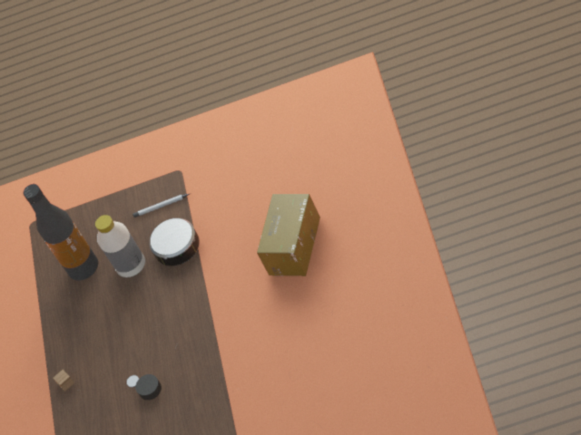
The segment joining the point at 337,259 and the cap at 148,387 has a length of 0.4 meters.
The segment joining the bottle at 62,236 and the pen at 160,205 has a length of 0.2 meters.
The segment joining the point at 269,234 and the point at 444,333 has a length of 0.4 meters.
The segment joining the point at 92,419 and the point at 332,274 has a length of 0.5 meters.
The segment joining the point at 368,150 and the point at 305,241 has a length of 0.2 meters.
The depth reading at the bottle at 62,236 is 3.0 meters.
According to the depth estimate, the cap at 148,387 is 2.8 meters from the camera.
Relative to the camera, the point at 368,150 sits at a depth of 3.0 meters.
